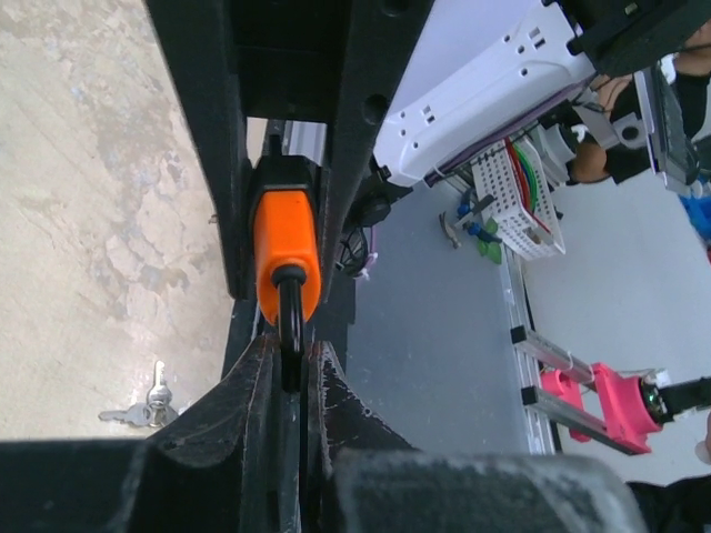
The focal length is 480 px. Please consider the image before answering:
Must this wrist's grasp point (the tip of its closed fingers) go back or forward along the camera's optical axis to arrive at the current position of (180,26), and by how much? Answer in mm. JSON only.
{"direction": "back", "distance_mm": 22}

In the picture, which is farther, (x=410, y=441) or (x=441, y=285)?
(x=441, y=285)

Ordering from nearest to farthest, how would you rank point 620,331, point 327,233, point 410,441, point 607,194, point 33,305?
1. point 327,233
2. point 33,305
3. point 410,441
4. point 620,331
5. point 607,194

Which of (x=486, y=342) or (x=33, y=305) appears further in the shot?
(x=486, y=342)

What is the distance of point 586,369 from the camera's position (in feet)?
3.24

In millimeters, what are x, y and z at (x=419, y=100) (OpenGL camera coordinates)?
(61, 161, -471)

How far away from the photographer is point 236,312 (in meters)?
0.47

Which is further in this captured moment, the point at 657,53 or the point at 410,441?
the point at 410,441

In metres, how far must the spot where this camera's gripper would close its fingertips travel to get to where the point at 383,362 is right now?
0.46

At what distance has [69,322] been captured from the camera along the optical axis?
35.4cm

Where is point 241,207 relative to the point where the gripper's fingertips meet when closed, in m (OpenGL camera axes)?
(-0.022, 0.046, -0.018)

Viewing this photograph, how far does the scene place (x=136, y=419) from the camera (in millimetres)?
361

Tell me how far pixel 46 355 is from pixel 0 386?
0.04 metres

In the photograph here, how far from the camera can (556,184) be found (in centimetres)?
146.6

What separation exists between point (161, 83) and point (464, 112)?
0.33 metres

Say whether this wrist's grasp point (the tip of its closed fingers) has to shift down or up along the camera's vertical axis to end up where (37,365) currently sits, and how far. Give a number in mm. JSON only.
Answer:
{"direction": "down", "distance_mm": 46}

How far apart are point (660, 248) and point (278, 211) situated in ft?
9.26

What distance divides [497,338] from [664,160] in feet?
1.18

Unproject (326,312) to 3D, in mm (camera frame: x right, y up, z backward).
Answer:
(-35, -54, -556)

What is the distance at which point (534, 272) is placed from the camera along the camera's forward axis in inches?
113.37

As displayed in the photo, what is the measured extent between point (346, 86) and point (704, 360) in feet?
8.41

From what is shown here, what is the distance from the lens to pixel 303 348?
129mm

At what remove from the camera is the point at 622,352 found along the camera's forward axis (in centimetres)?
237.6

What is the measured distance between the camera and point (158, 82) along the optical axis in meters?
0.52

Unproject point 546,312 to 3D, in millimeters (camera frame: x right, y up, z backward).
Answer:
(1047, -256, -2725)

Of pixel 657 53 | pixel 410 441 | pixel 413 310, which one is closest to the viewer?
pixel 657 53

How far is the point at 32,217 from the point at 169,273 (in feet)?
0.40
